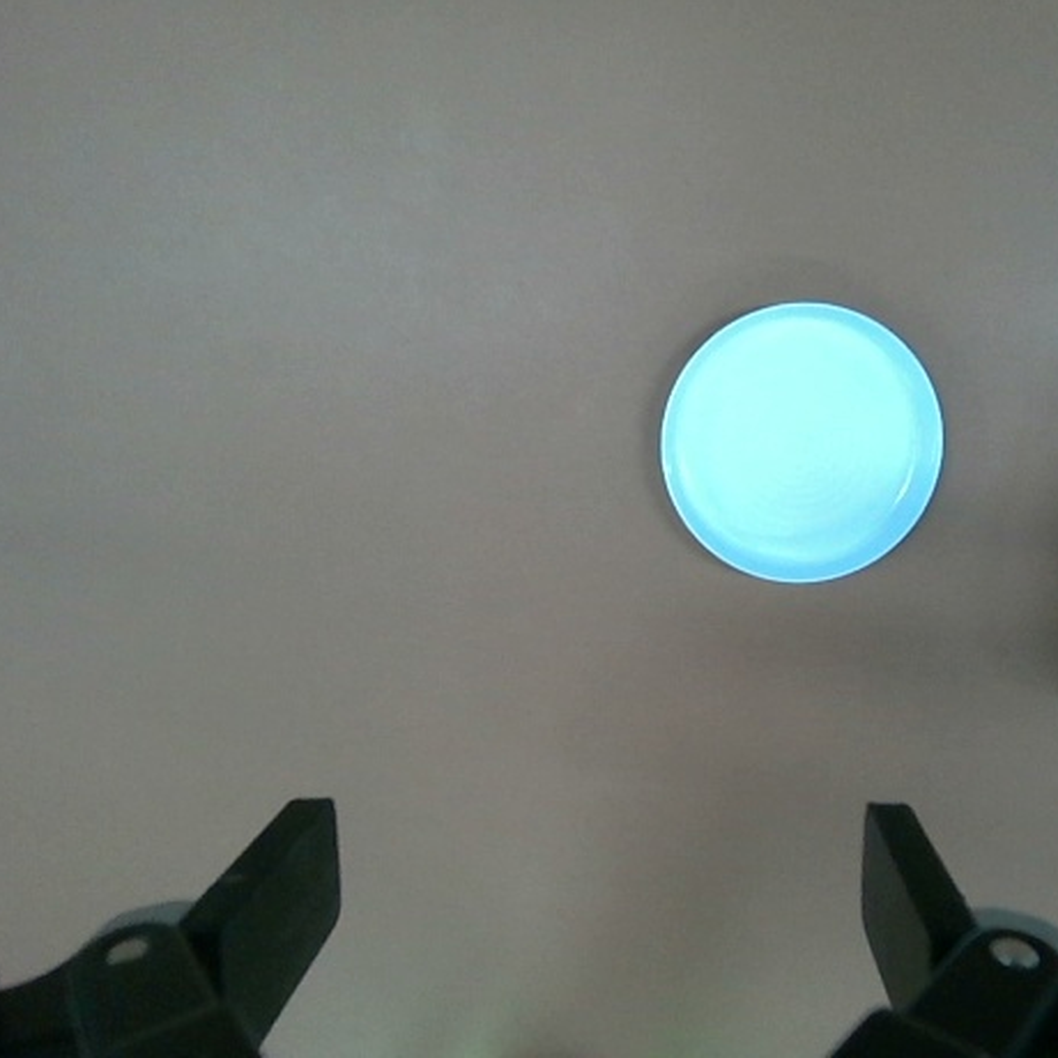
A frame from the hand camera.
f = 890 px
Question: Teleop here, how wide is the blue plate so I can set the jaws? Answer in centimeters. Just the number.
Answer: 18.6

